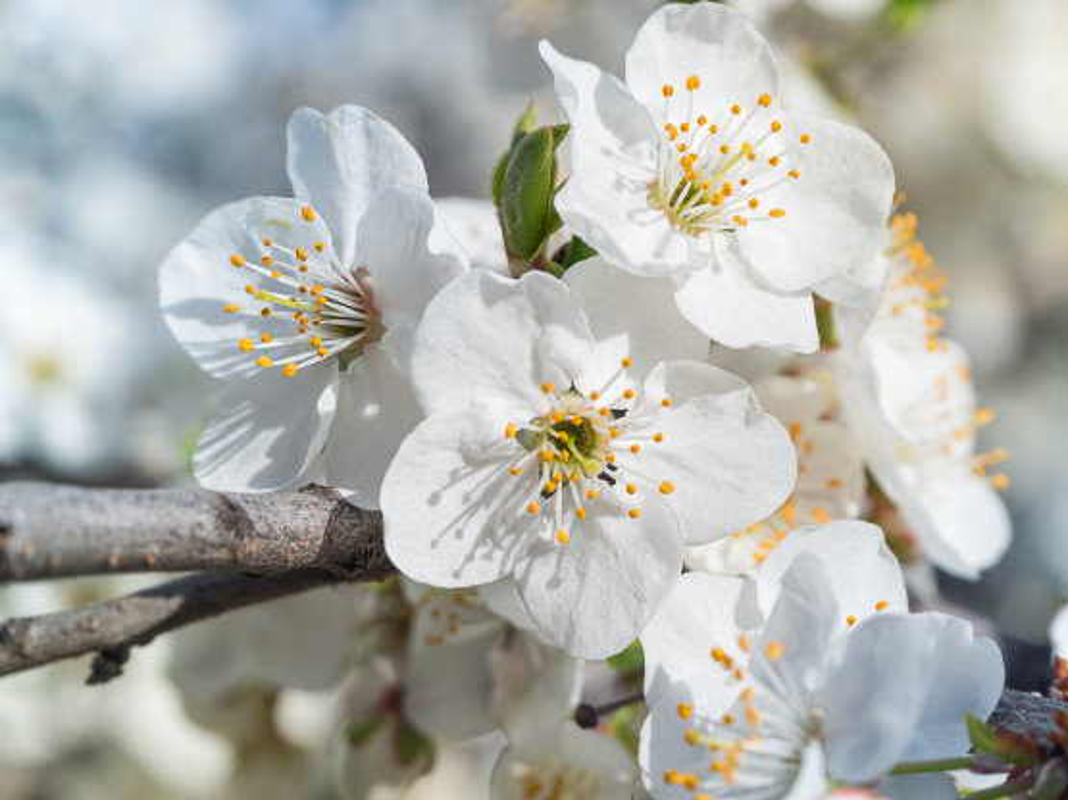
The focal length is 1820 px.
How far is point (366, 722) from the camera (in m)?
0.141
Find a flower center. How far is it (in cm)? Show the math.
Position in the image: (584, 452)
Opposite edges: (528, 502), (670, 400)
Size in pixels = √((670 - 528)² + (502 - 400)²) = 175 px
Actual size ≈ 1.1 cm
Distance = focal length · actual size / size in pixels = 1820 · 1.1 / 175 = 11.4 cm
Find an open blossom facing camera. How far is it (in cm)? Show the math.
Position in the image: (574, 449)
Opposite edges: (420, 425), (789, 487)
Size in pixels = √((789 - 420)² + (487 - 425)²) = 374 px
Actual size ≈ 2.2 cm
Distance = focal length · actual size / size in pixels = 1820 · 2.2 / 374 = 10.7 cm
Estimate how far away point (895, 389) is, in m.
0.131
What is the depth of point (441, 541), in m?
0.106
